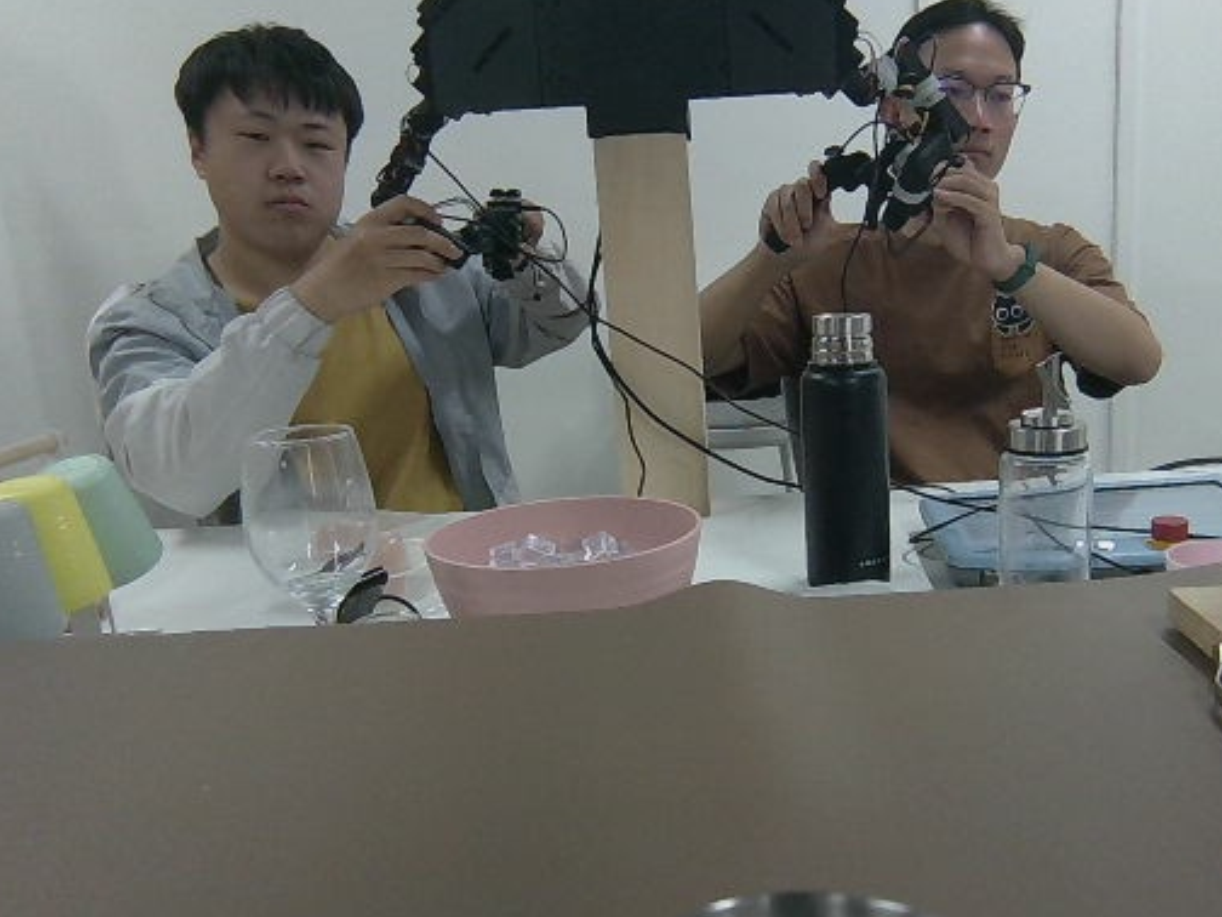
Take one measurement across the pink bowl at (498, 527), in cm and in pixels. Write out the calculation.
Physical size ~ 17.8 cm
Opposite edges: (428, 563), (697, 546)
Size in the image = sqrt((697 - 428)**2 + (563 - 546)**2) = 270 px
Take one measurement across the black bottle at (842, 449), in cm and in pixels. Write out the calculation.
Physical size ~ 6.9 cm
Opposite edges: (801, 450), (886, 448)
Size in the image = sqrt((886 - 801)**2 + (450 - 448)**2) = 85 px
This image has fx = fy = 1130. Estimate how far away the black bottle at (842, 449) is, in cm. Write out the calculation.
Distance from the camera = focal length * physical size / size in the image = 1130 * 6.9 / 85 = 91.7 cm
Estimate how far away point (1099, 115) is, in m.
2.399
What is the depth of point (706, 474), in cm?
119.3
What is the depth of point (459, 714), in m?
0.479
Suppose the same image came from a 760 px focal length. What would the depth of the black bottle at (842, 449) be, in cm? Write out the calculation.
Distance from the camera = focal length * physical size / size in the image = 760 * 6.9 / 85 = 61.7 cm
